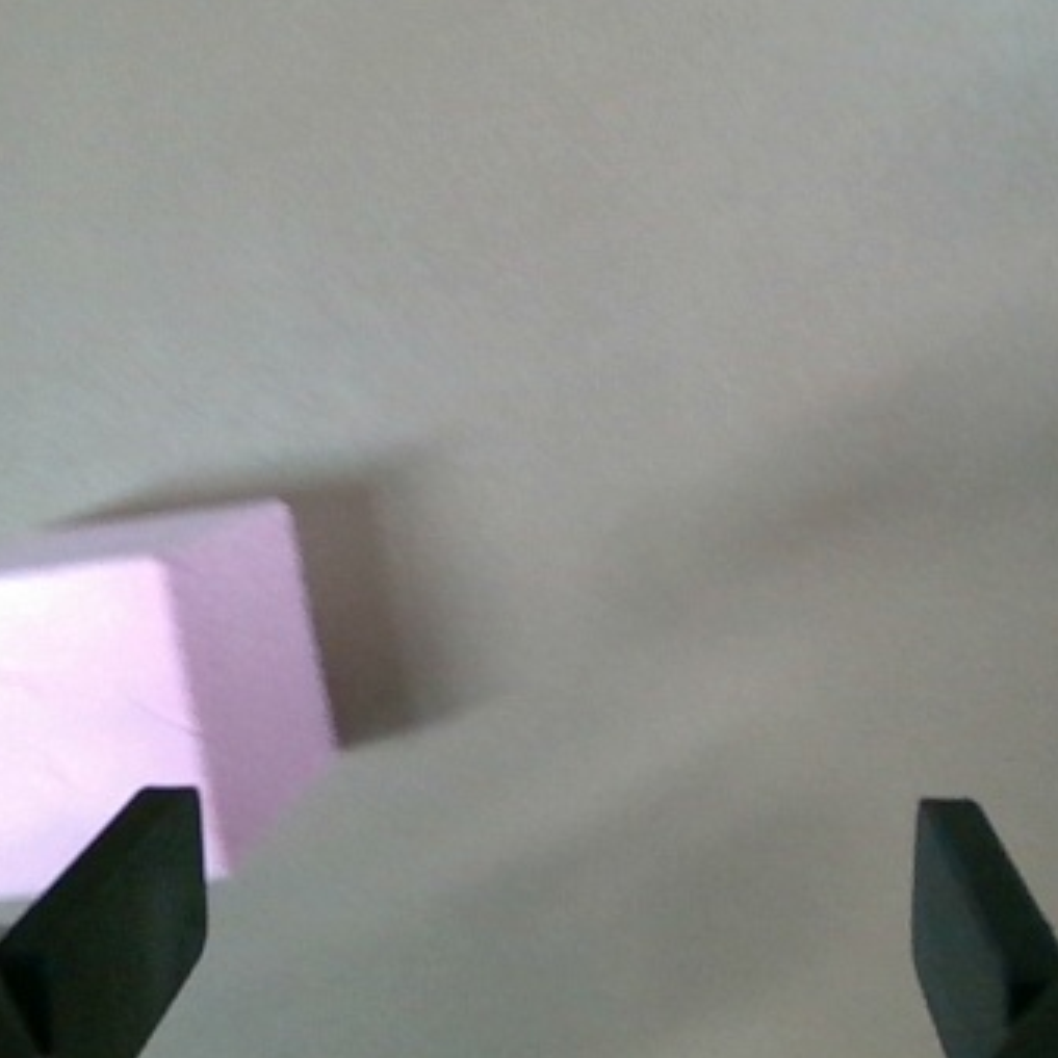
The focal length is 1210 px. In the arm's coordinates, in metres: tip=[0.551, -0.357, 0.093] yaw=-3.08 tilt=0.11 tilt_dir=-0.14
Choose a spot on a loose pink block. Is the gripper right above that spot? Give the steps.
Loose pink block: pixel (92, 694)
Going straight down, the gripper lands at: (640, 659)
Offset right in the picture: about -0.092 m
Offset up in the picture: about 0.009 m, ignoring height (the point only appears below the landing spot because of the viewpoint)
Picture right, in the arm's axes = (cos(yaw), sin(yaw)) = (cos(-3.08), sin(-3.08)) = (-0.998, -0.062)
Picture up, in the arm's axes = (-sin(yaw), cos(yaw)) = (0.062, -0.998)
Move = offset right * picture right + offset up * picture up = -0.092 * (-0.998, -0.062) + 0.009 * (0.062, -0.998) = (0.092, -0.003) m
Target = tip + move = (0.551, -0.357) + (0.092, -0.003) = (0.643, -0.360) m
Length of the move = sqrt(0.092^2 + (-0.003)^2) = 0.092 m
Lined up (within 0.02 m)? 0.092 >= 0.02, so no
